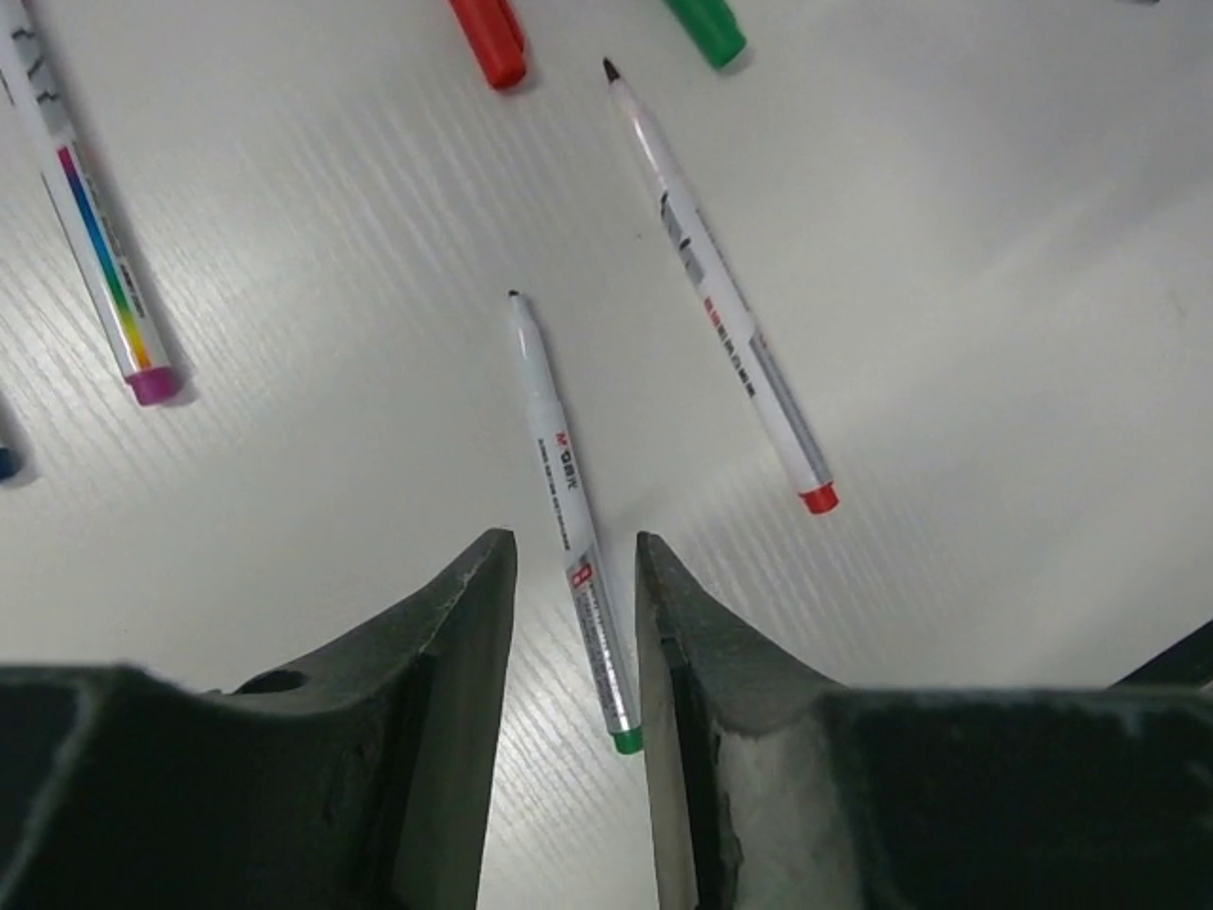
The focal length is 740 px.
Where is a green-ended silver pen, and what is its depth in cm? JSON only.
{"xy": [569, 522], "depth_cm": 20.0}
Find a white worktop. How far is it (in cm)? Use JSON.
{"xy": [986, 230], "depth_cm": 21.4}
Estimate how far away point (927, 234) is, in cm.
21.2
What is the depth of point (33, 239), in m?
0.181
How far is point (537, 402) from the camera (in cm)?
19.7
